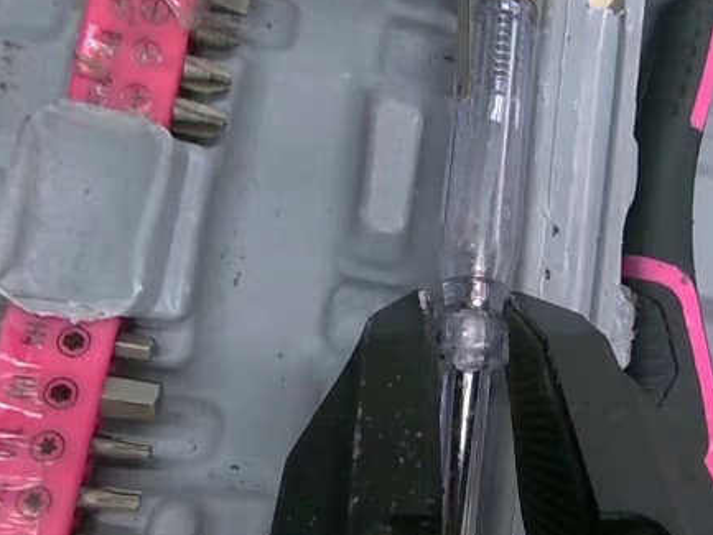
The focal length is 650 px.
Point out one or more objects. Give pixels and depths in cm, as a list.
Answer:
- pink plastic bit strip (28, 407): 9.8 cm
- grey plastic tool case (377, 45): 12.4 cm

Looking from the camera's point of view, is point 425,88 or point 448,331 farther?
point 425,88

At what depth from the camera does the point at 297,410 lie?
0.371 feet

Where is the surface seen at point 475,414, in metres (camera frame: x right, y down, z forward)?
(0.018, 0.023, 0.098)

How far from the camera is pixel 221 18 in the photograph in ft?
0.374

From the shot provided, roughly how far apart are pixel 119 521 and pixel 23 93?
7.3 cm

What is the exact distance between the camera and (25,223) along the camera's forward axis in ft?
0.331

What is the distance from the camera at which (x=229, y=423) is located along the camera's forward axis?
0.364 feet

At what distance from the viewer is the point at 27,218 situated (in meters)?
0.101

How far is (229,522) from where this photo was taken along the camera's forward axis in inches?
4.21

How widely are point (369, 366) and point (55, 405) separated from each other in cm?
5.3

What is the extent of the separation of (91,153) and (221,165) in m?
0.021

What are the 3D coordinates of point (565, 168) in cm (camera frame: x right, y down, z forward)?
(3.7, -1.8, 11.2)

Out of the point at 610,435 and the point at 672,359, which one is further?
the point at 672,359

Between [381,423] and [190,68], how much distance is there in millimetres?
73

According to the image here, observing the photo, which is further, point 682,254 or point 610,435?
point 682,254

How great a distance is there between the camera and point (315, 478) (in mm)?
64

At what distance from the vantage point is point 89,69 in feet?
0.345
